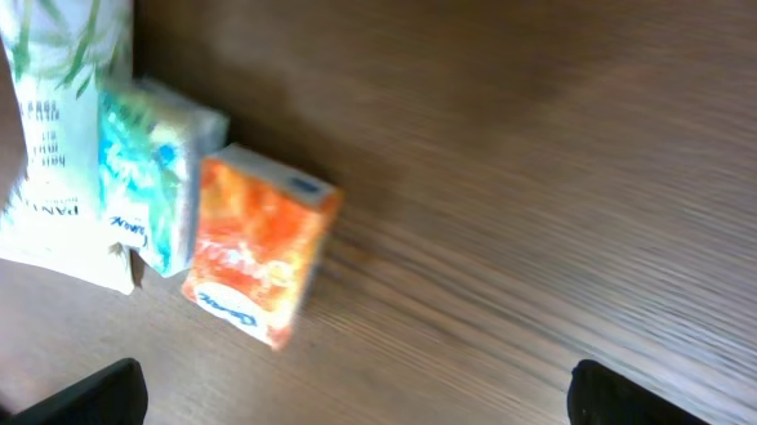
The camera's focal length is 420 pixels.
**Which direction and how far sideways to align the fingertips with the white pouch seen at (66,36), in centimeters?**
Left by 10.4 centimeters

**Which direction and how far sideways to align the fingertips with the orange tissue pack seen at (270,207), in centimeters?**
Left by 3.0 centimeters

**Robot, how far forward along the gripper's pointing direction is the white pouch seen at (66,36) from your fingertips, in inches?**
3.7 inches

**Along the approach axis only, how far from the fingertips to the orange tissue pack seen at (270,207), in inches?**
2.8 inches

